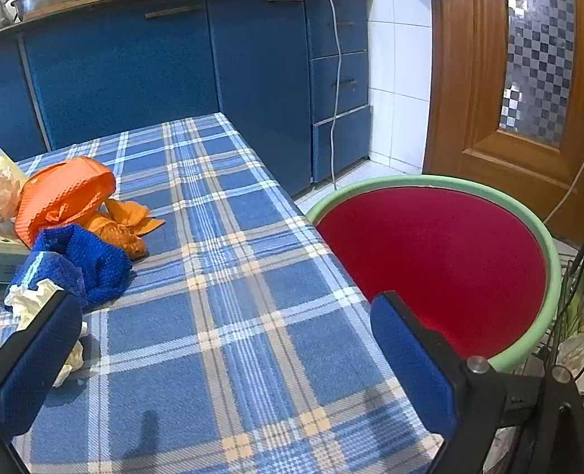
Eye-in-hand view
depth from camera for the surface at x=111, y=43 Around 0.577 meters.
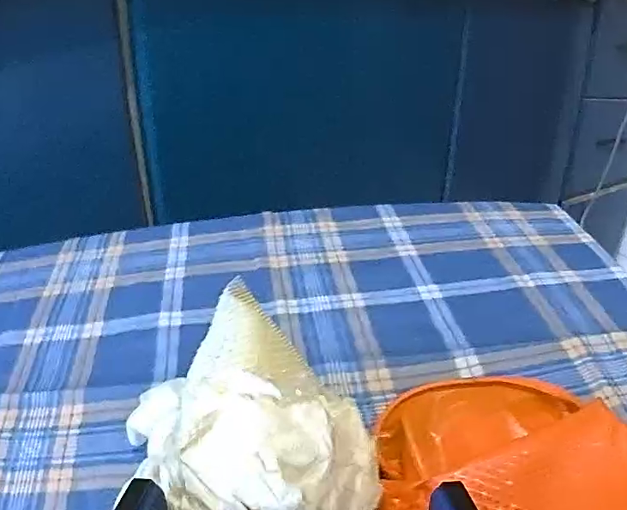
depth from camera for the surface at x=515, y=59 Around 0.786 meters.
